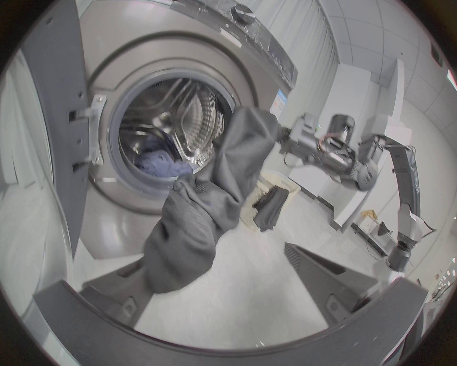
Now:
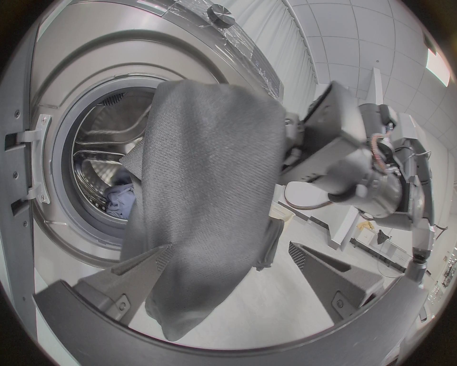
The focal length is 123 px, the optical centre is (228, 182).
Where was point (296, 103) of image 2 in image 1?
[315, 83]
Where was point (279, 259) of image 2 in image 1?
[281, 227]
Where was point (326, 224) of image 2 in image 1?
[332, 206]
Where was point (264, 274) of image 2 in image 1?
[266, 237]
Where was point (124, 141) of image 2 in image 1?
[152, 116]
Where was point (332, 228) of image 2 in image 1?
[336, 210]
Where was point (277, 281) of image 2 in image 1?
[277, 246]
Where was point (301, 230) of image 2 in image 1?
[306, 207]
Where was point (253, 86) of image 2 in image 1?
[269, 73]
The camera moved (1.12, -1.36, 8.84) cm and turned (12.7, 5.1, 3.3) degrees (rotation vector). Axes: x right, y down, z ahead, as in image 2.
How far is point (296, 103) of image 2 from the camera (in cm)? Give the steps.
Match in image 1: (315, 83)
Lens distortion: too large to triangulate
Depth by eye ~ 150.4 cm
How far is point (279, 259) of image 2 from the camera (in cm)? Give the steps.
Match in image 1: (281, 227)
Lens distortion: too large to triangulate
Depth by eye ~ 78.8 cm
